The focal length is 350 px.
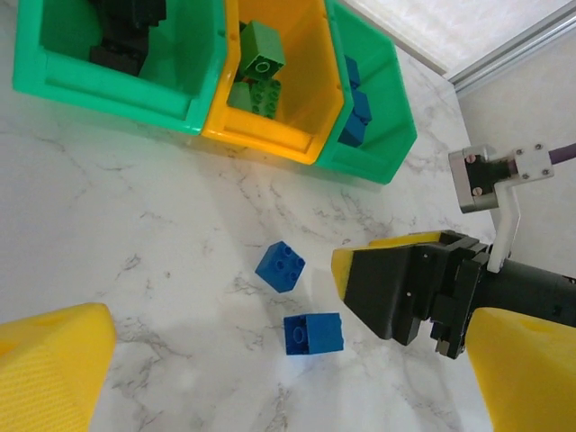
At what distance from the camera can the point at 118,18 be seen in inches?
10.27

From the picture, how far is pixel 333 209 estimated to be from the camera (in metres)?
0.393

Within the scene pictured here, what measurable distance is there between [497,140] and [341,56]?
534 millimetres

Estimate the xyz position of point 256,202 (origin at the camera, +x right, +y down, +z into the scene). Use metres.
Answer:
(-0.028, -0.012, 0.331)

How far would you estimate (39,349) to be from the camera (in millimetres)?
69

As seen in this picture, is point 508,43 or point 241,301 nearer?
point 241,301

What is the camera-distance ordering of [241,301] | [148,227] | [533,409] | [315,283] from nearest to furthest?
[533,409]
[148,227]
[241,301]
[315,283]

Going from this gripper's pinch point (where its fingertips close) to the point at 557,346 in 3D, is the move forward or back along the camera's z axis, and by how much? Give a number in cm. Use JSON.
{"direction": "back", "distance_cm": 2.5}

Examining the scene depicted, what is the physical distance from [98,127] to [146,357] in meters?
0.170

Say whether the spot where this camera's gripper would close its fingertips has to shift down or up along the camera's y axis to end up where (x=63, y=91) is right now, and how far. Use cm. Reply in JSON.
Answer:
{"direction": "up", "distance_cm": 10.7}

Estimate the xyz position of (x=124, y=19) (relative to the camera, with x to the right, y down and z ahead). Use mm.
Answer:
(-121, -145, 260)

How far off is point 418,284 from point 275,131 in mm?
176

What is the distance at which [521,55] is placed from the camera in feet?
2.272

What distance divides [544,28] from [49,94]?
2.691ft

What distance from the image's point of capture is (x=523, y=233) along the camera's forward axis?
660 mm

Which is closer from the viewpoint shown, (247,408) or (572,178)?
(247,408)

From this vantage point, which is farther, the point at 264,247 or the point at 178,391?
the point at 264,247

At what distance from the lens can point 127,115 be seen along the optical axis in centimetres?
24.8

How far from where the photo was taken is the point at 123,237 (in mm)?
248

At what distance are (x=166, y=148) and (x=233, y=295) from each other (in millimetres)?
132

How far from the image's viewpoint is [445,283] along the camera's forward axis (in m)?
0.203

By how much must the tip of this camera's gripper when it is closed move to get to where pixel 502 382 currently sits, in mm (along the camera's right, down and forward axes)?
(49, 9, -15)

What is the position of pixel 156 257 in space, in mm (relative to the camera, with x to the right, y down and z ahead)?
(-96, 32, 258)

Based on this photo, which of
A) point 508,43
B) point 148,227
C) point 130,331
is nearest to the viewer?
point 130,331

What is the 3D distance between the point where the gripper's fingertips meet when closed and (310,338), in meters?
0.199

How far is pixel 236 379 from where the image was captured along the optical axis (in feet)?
0.872

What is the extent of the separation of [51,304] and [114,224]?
0.063m
